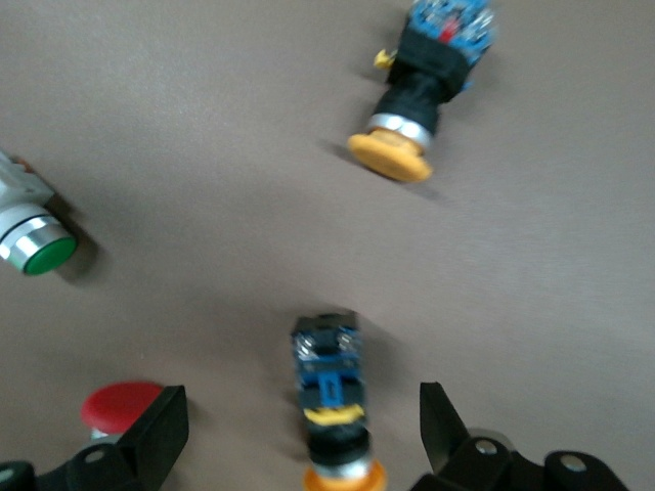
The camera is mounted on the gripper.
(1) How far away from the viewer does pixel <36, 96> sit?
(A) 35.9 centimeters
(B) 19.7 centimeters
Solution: (B) 19.7 centimeters
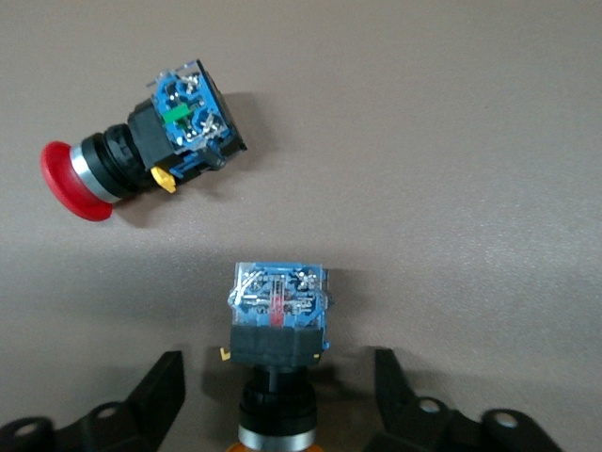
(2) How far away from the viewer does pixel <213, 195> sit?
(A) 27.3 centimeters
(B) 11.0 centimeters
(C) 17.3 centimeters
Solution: (C) 17.3 centimeters
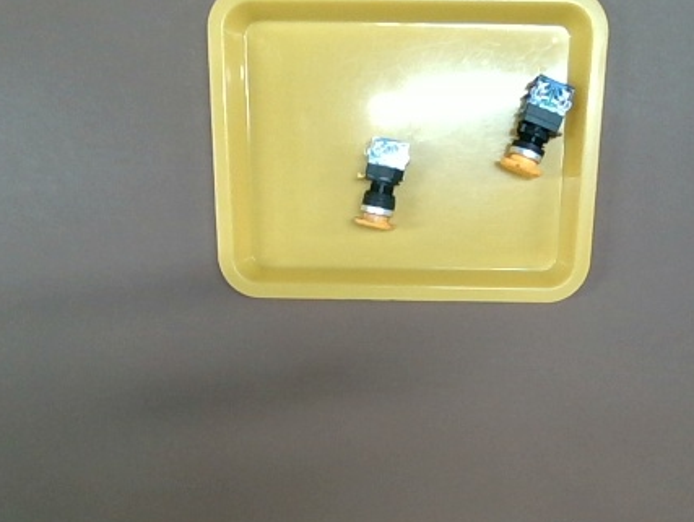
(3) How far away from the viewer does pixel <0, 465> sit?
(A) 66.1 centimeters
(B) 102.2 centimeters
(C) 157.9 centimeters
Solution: (A) 66.1 centimeters
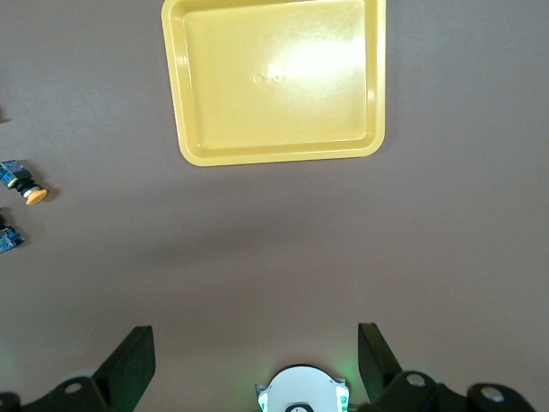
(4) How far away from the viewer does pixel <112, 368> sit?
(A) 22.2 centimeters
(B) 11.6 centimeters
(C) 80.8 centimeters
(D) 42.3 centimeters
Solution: (B) 11.6 centimeters
